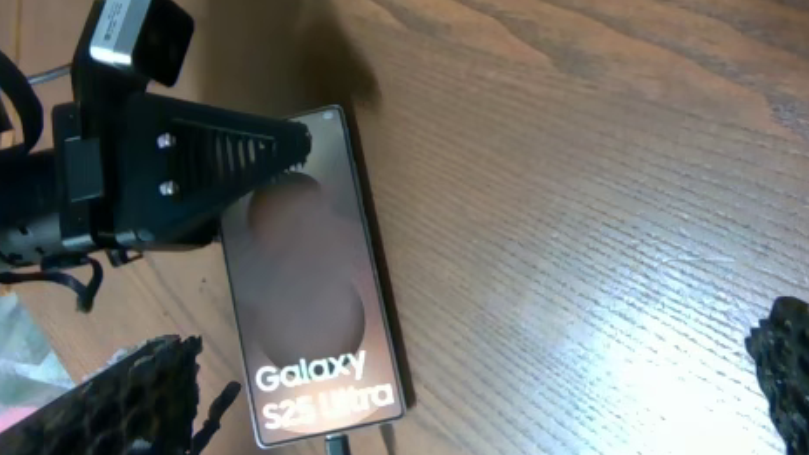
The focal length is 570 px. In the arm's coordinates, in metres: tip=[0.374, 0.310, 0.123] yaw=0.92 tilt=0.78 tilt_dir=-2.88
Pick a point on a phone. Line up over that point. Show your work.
Phone: pixel (325, 387)
Spot straight below the gripper: (684, 267)
Error right in the picture ≈ -0.169 m
Error up in the picture ≈ -0.077 m
Picture right, in the arm's axes = (cos(yaw), sin(yaw)) = (cos(0.92), sin(0.92)) = (0.606, 0.796)
Picture up, in the arm's axes = (-sin(yaw), cos(yaw)) = (-0.796, 0.606)
Move = error right × picture right + error up × picture up = -0.169 × (0.606, 0.796) + (-0.077) × (-0.796, 0.606) = (-0.041, -0.181) m
New position = tip + move = (0.374, 0.310) + (-0.041, -0.181) = (0.333, 0.129) m
Distance to move = √((-0.041)² + (-0.181)²) = 0.186 m
Lined up to begin with (within 0.02 m)? 0.186 ≥ 0.02, so no
